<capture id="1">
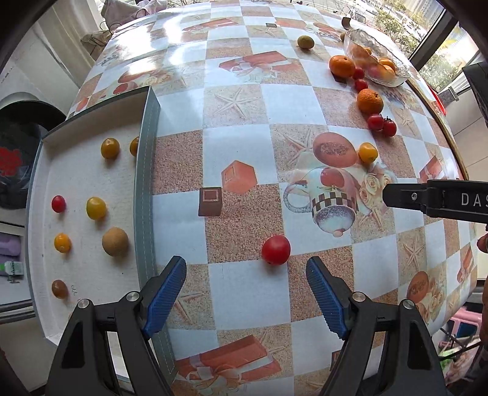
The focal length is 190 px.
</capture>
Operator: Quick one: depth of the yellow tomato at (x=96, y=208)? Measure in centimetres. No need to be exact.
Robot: Around 13 centimeters
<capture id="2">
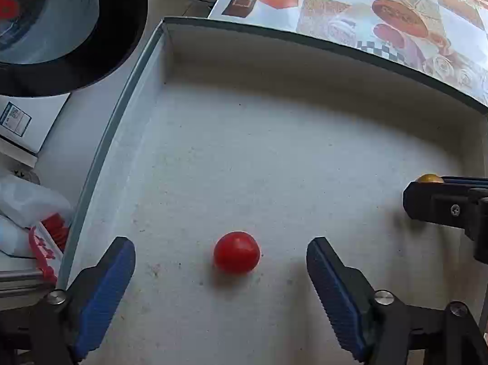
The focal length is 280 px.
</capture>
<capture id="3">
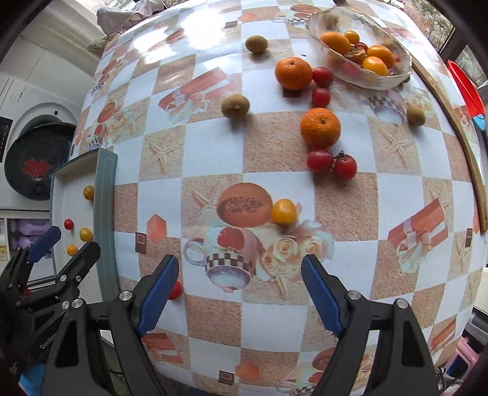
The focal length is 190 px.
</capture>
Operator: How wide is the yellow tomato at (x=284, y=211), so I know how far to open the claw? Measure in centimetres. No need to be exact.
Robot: Around 2 centimeters
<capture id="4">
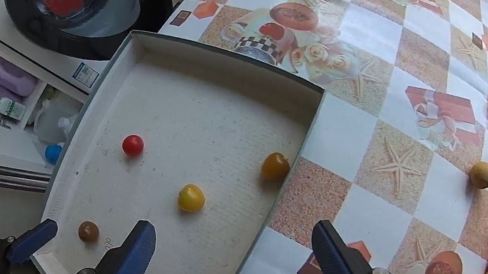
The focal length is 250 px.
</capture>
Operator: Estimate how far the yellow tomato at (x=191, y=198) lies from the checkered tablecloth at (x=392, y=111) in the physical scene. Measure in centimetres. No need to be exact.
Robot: Around 19 centimeters
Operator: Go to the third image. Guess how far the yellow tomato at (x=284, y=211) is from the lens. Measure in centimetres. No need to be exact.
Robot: Around 15 centimeters
